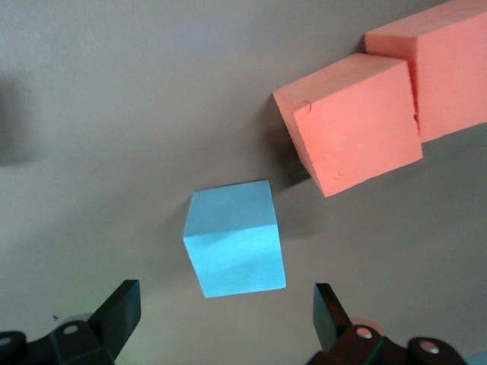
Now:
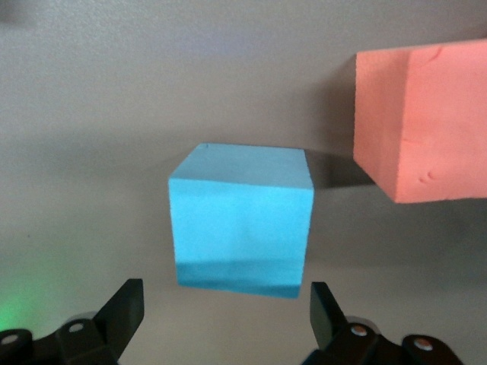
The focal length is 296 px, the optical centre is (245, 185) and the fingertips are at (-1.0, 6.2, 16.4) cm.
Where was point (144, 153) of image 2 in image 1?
[156, 213]
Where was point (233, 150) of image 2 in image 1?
[217, 192]
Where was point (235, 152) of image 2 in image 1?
[219, 196]
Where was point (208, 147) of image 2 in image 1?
[200, 195]
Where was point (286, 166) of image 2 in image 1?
[257, 203]
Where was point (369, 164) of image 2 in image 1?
[308, 169]
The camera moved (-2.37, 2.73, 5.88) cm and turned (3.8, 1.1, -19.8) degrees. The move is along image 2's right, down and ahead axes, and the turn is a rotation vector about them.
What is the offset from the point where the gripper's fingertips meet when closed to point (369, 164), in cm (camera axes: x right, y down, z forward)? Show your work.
Match in image 1: (308, 169)
Lens distortion: small
With the camera's turn undone = (308, 169) rotated by (-3.8, -1.1, 19.8) degrees = (301, 210)
Shift in x = 301 − 369 = -68 px
Pixels from centre = 301 − 245 = 56 px
Depth = (focal length × move right − pixels from centre × move ahead) / shift = (296 × (-2.37) − 56 × 5.88) / (-68) = (-701.52 − 329.28) / (-68) = -1030.8 / (-68) = 15.2 cm
Right of the camera = (x − centre x) × depth / focal length = (369 − 245) × 15.2 / 296 = 6.4 cm
Down from the camera = (y − centre y) × depth / focal length = (164 − 185) × 15.2 / 296 = -1.1 cm
From the fingertips = (right, down, depth) − fingertips = (6.4, -1.1, 15.2) − (-1.0, 6.2, 16.4) = (7.4, -7.3, -1.2) cm
Would the fingertips close on that exact spot? no
